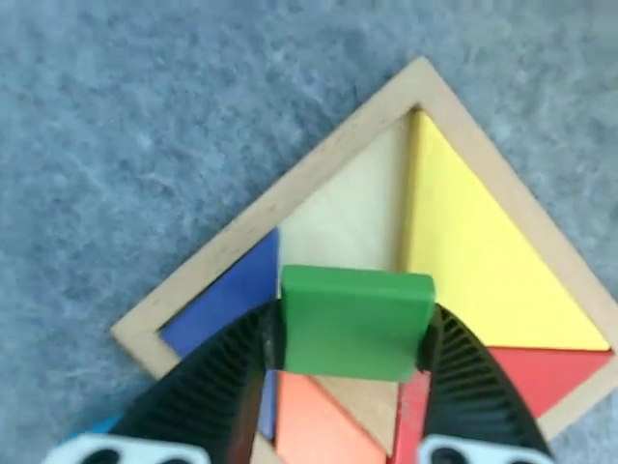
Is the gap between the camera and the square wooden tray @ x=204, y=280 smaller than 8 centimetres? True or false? False
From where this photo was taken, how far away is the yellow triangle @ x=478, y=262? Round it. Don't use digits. Thirteen centimetres
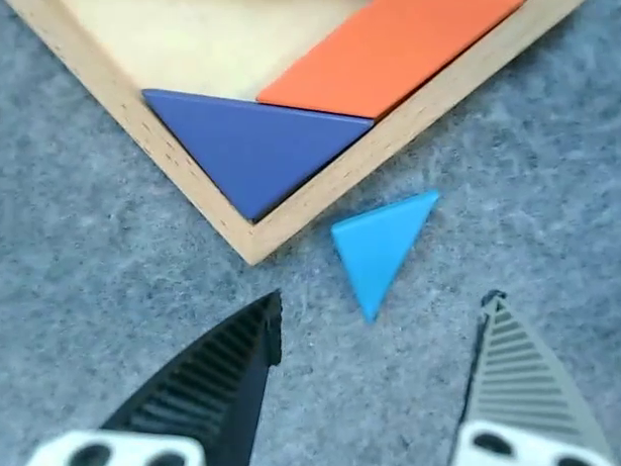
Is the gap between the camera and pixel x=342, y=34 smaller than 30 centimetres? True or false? True
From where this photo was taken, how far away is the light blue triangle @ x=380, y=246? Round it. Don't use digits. Fourteen centimetres
